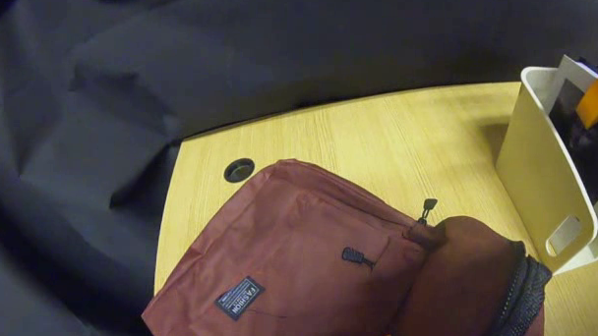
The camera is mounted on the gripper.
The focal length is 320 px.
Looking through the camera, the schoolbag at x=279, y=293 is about 29.4 cm away.
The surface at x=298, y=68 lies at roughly 49.2 cm from the camera.
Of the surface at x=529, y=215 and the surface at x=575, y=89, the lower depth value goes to the surface at x=575, y=89.
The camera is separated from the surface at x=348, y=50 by 46.4 cm.
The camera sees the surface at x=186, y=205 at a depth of 51.0 cm.
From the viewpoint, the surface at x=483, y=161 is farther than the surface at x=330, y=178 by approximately 7.9 cm.
